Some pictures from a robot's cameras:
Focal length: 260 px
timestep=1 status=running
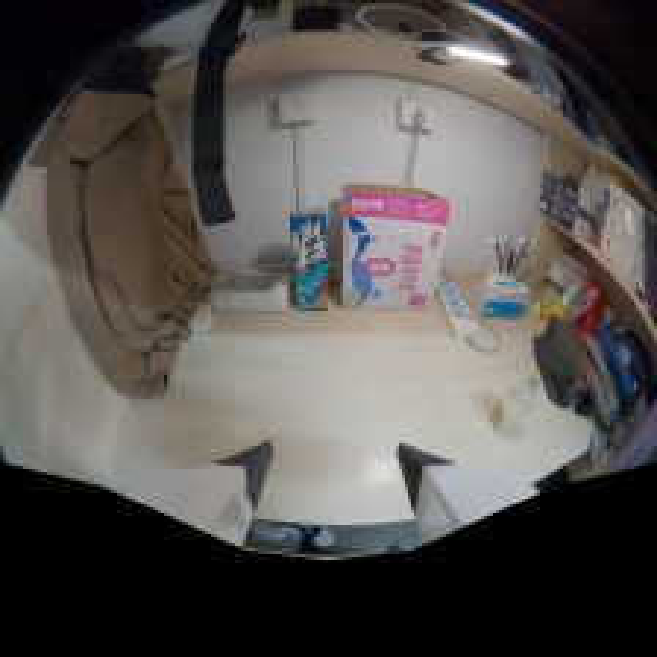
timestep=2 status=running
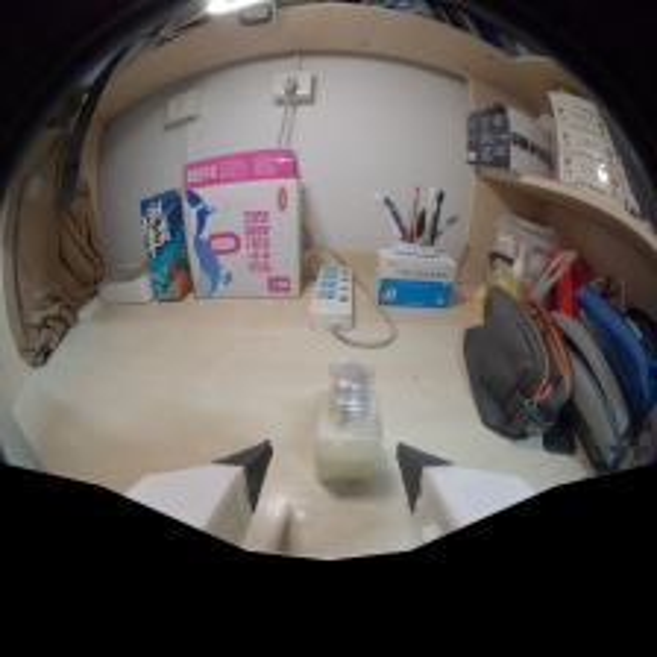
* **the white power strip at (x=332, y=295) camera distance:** 43 cm
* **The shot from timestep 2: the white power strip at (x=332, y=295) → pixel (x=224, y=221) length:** 24 cm
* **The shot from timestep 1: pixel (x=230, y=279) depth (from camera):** 63 cm
